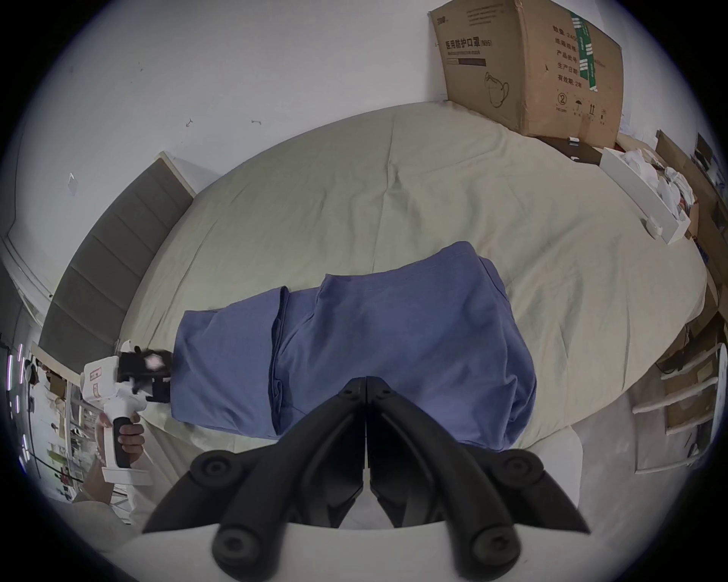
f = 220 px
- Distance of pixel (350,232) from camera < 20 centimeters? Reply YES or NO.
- NO
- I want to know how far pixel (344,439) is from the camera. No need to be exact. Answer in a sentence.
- The camera sees pixel (344,439) at a depth of 6 centimeters.
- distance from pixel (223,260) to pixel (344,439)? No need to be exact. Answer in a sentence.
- The straight-line distance between pixel (223,260) and pixel (344,439) is 43 centimeters.
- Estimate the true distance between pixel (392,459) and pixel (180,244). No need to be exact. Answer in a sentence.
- A straight line from pixel (392,459) to pixel (180,244) would be 83 centimeters long.
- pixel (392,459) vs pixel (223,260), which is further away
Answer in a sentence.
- In terms of distance to the camera, between pixel (392,459) and pixel (223,260) the larger belongs to pixel (223,260).
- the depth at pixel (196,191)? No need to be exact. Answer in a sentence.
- Pixel (196,191) has a depth from the camera of 97 centimeters.
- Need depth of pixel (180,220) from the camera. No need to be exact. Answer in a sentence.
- Pixel (180,220) has a depth from the camera of 78 centimeters.
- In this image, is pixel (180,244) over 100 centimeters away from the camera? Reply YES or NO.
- NO
